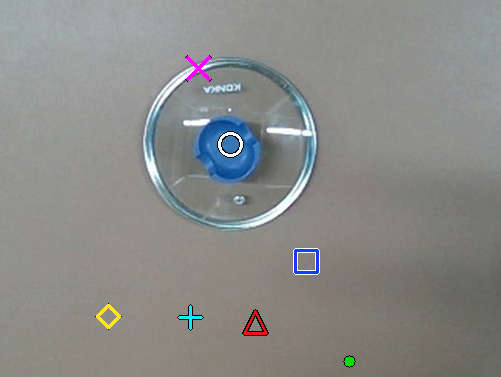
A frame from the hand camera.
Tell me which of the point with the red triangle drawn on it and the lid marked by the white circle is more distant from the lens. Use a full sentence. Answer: The point with the red triangle drawn on it, by depth.
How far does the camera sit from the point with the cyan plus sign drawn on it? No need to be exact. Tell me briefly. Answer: Looks like 640 mm.
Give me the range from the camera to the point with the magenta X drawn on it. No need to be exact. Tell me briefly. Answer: Its depth is about 595 mm.
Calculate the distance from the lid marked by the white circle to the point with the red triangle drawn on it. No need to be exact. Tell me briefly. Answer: The distance is about 204 mm.
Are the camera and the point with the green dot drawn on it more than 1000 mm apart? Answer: No
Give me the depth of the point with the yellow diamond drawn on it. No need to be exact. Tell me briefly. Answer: Somewhere near 640 mm.
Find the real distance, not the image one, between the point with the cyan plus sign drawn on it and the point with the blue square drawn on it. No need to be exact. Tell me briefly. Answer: Around 138 mm, point to point.
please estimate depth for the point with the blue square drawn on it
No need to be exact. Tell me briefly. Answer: Close to 629 mm.
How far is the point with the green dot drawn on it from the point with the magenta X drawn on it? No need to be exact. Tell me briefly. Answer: The distance is about 349 mm.
